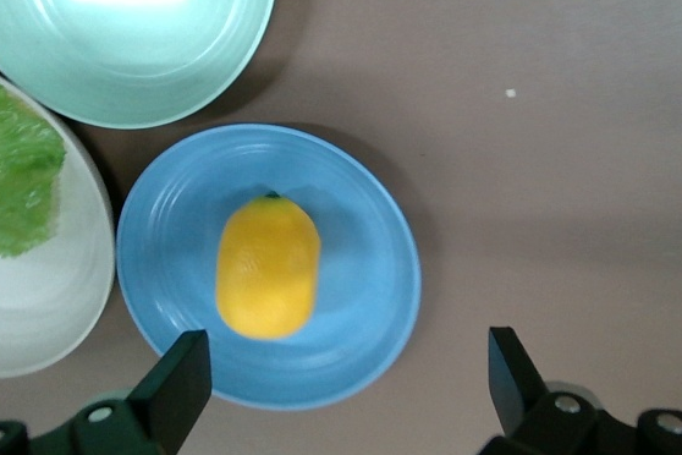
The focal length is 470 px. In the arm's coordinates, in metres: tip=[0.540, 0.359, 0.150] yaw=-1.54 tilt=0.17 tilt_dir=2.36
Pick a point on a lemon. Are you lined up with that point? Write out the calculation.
Lemon: at (270, 241)
Going straight down, the gripper lands at: (386, 212)
Error right in the picture ≈ -0.061 m
Error up in the picture ≈ -0.006 m
Picture right, in the arm's axes = (cos(yaw), sin(yaw)) = (cos(-1.54), sin(-1.54)) = (0.031, -1.000)
Picture up, in the arm's axes = (-sin(yaw), cos(yaw)) = (1.000, 0.031)
Move = error right × picture right + error up × picture up = -0.061 × (0.031, -1.000) + (-0.006) × (1.000, 0.031) = (-0.008, 0.061) m
Target = tip + move = (0.540, 0.359) + (-0.008, 0.061) = (0.532, 0.420) m
Length of the move = √((-0.008)² + 0.061²) = 0.062 m
Lined up (within 0.02 m)? 0.062 ≥ 0.02, so no
